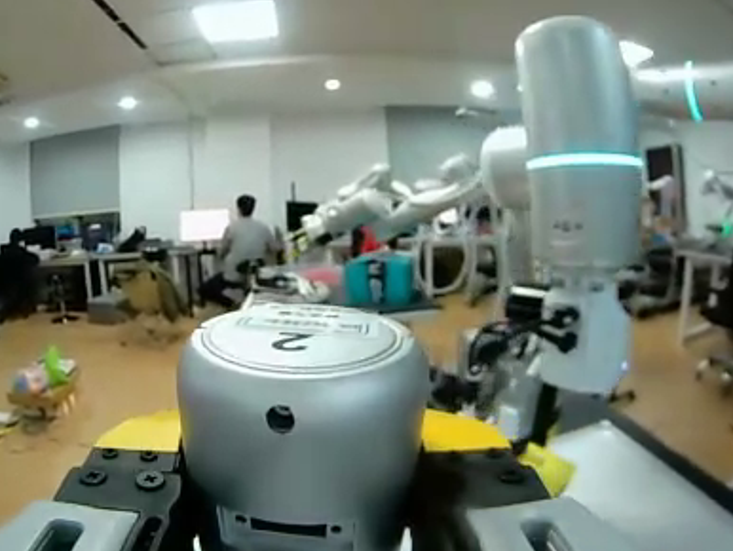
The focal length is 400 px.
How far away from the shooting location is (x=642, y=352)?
2.538m

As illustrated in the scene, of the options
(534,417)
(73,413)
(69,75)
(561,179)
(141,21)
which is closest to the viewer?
(561,179)

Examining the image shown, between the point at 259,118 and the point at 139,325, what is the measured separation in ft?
9.012

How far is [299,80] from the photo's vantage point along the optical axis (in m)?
3.832

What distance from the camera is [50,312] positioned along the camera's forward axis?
3910 millimetres

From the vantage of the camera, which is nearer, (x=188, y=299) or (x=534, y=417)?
(x=534, y=417)

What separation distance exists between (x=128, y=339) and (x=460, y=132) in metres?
4.474

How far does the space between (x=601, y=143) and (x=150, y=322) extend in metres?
4.137

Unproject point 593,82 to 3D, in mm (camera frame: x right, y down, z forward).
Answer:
(167, -130, 230)

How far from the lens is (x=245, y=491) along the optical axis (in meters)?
0.065

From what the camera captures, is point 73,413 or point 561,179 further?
point 73,413

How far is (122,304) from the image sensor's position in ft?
11.846

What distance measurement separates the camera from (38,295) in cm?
384.3

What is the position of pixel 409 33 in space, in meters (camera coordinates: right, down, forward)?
(0.433, -2.068, 3.020)

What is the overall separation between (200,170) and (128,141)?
1.098m

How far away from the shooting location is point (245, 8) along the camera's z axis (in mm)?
2333

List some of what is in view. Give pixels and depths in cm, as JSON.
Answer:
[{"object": "probe", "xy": [300, 398], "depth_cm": 6.4}]

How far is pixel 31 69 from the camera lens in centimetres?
228.2
